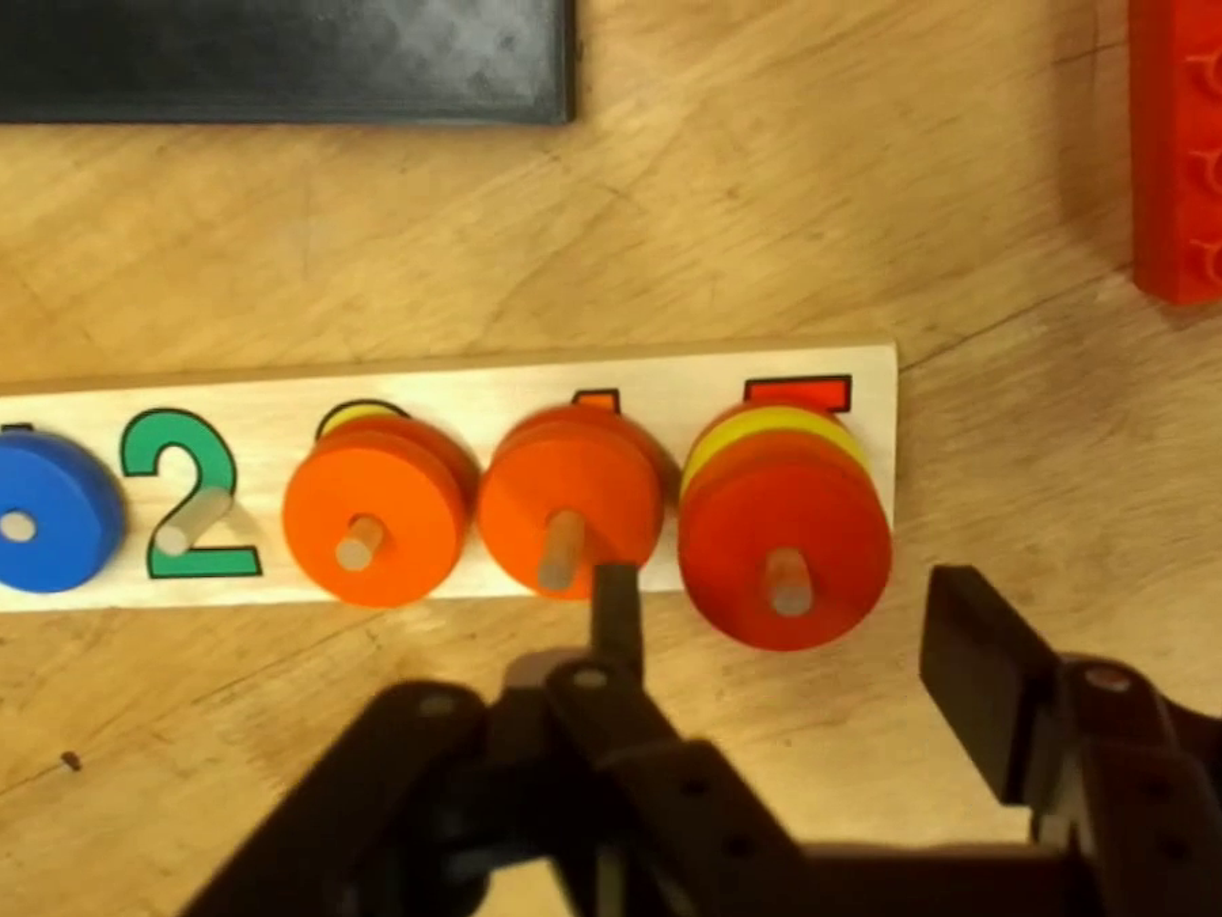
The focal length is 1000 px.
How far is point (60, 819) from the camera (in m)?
0.274
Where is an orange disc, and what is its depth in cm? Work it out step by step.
Location: (369, 473)
Edge pixels: (298, 467), (451, 569)
Apparent size = √((451 - 298)² + (569 - 467)²) = 184 px
Actual size ≈ 3.6 cm
Distance from the camera = focal length × actual size / apparent size = 1000 × 3.6 / 184 = 19.6 cm
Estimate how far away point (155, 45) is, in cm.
18.0
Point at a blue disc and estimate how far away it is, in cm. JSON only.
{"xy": [33, 504], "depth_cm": 21.1}
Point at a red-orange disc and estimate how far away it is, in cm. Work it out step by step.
Location: (576, 466)
Edge pixels: (488, 550), (647, 455)
Apparent size = √((647 - 488)² + (550 - 455)²) = 185 px
Actual size ≈ 3.7 cm
Distance from the camera = focal length × actual size / apparent size = 1000 × 3.7 / 185 = 20.0 cm
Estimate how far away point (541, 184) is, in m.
0.197
